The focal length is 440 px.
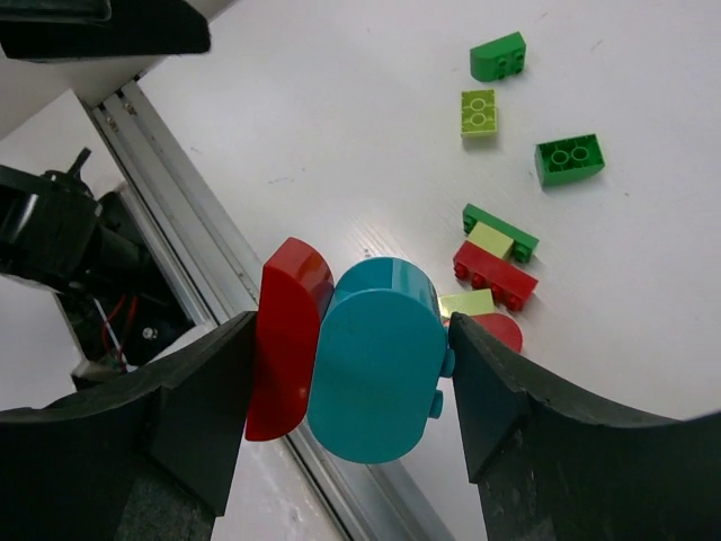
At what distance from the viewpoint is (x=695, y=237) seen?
339 mm

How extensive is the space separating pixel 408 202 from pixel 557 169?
0.423ft

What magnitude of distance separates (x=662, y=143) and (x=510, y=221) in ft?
0.471

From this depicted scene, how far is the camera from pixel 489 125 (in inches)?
15.47

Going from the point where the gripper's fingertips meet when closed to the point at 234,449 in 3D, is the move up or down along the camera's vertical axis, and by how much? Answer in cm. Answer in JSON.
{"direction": "down", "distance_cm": 3.1}

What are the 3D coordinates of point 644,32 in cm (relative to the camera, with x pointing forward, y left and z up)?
(41.0, -25.8, 22.1)

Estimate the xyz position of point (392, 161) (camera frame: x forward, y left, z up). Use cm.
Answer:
(42.5, -2.1, 10.1)

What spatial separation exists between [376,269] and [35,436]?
0.103m

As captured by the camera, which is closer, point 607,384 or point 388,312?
point 388,312

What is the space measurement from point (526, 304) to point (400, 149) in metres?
0.189

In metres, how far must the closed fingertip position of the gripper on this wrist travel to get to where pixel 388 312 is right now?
0.026

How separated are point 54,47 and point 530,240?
0.997ft

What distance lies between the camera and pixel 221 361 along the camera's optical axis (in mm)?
111

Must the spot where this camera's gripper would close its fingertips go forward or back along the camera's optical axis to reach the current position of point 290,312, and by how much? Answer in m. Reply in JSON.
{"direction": "back", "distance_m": 0.018}

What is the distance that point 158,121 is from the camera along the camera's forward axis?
52.4cm

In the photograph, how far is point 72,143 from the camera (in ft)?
1.739

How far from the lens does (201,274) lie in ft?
1.431

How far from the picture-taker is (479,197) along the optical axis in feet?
1.285

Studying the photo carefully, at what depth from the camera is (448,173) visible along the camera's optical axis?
1.335 ft

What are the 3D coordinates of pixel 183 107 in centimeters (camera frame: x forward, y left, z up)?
(51.7, 22.1, 18.8)

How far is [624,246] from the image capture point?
1.145 ft

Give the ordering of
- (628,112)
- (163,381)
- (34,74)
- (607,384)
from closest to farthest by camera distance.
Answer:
(163,381) → (607,384) → (628,112) → (34,74)

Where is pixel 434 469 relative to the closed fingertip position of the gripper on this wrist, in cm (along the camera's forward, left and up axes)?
(17.8, -5.3, -13.1)

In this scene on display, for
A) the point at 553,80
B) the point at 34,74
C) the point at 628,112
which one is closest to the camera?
the point at 628,112

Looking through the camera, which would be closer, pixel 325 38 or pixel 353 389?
pixel 353 389

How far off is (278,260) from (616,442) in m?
0.103

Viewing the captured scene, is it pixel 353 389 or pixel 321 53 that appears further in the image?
pixel 321 53
